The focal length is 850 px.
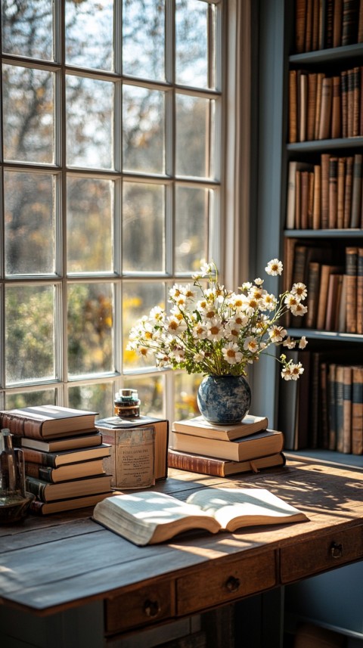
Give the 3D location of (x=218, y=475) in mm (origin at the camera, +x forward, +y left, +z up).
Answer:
(2484, -108, -444)

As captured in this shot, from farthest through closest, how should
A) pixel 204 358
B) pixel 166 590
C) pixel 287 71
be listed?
pixel 287 71, pixel 204 358, pixel 166 590

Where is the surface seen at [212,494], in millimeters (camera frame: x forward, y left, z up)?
(2211, -80, -445)

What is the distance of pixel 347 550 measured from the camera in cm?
216

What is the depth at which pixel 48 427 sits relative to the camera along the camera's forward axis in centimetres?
217

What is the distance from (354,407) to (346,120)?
100cm

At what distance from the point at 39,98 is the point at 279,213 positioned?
0.97 meters

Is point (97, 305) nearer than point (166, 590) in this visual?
No

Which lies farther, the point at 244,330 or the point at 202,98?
the point at 202,98

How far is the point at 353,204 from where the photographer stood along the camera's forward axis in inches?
115

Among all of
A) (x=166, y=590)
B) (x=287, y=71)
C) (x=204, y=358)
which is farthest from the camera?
(x=287, y=71)

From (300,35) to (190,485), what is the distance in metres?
1.68

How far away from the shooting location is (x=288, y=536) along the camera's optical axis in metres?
1.97

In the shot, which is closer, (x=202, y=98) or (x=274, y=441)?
(x=274, y=441)

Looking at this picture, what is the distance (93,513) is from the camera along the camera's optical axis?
6.86ft

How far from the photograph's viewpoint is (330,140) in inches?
116

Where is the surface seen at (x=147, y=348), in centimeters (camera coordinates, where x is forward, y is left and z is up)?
(260, 11, -7)

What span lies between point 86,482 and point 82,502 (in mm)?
52

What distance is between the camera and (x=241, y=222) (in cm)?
313

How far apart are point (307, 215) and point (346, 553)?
1.34 metres

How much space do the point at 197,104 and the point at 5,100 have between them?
0.83 meters

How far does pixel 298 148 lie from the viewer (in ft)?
10.0

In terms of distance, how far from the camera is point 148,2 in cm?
287
